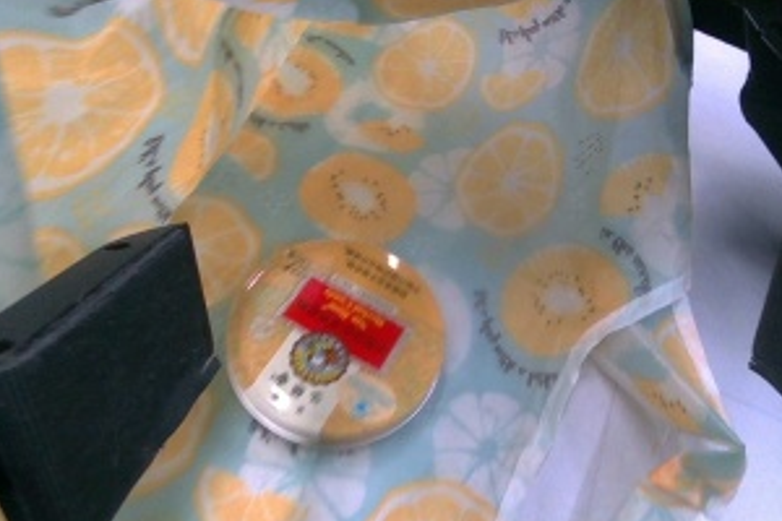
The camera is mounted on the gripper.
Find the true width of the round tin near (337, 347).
6.9 cm

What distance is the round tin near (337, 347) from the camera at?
18.0 cm

